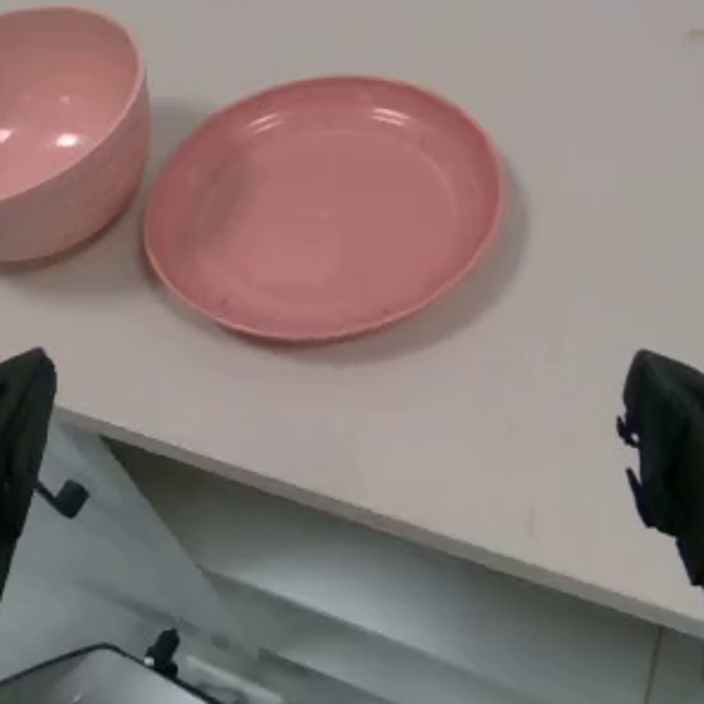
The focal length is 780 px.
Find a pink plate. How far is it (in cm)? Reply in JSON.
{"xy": [325, 202], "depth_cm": 38.6}
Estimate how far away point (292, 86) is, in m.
0.407
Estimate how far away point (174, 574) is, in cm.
71.9
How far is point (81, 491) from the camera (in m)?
0.528
